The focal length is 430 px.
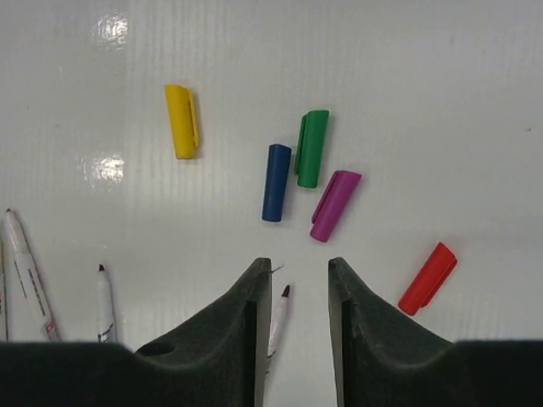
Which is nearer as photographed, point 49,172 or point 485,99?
point 485,99

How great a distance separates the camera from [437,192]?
22.4 centimetres

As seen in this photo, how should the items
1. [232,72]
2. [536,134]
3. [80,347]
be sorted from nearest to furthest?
[80,347]
[536,134]
[232,72]

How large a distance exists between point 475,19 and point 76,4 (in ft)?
0.74

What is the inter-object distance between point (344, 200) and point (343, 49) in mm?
80

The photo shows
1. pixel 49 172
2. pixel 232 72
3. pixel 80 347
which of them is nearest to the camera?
pixel 80 347

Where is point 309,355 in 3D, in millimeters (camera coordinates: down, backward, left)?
(89, -246, -22)

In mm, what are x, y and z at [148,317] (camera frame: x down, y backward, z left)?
(70, -268, 75)

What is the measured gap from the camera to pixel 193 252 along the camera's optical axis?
25.8cm

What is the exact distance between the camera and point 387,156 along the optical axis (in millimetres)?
229

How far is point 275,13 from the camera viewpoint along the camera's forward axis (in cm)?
23.8

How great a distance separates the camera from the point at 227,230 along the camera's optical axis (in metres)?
0.25

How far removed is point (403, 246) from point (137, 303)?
0.537 feet

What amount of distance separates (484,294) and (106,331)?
0.735ft

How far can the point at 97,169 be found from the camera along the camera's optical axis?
0.27 m

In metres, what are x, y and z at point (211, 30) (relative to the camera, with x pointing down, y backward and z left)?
(-0.097, -0.247, 0.033)

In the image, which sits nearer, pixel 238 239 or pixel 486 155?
pixel 486 155

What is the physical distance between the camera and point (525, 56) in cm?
20.9

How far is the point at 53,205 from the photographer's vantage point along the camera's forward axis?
27.9 centimetres

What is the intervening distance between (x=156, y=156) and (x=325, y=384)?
0.17m

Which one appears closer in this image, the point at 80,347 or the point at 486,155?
the point at 80,347

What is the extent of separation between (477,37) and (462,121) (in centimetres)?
4.2

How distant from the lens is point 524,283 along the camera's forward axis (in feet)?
0.71
